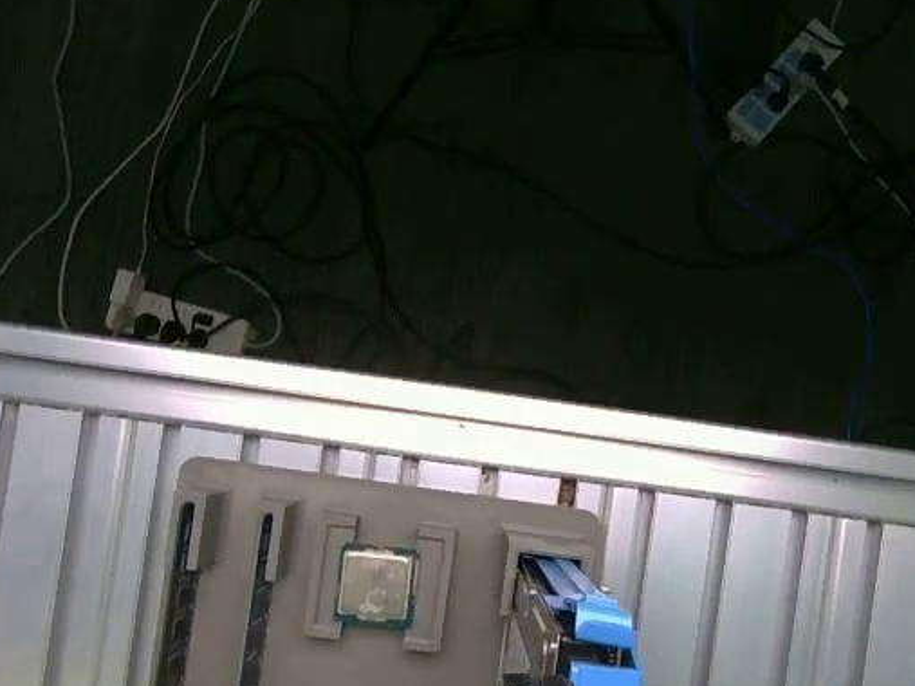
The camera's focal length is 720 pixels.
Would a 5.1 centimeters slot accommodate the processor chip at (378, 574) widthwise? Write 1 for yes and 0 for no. 1
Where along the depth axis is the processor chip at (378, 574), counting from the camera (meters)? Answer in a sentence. The estimated depth of the processor chip at (378, 574) from the camera is 0.335 meters.
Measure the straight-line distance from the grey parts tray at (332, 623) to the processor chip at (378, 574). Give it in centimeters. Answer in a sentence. The 3D distance between the grey parts tray at (332, 623) and the processor chip at (378, 574) comes to 3.2 centimeters.
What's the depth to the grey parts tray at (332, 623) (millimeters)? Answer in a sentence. The distance between the lens and the grey parts tray at (332, 623) is 337 millimeters.
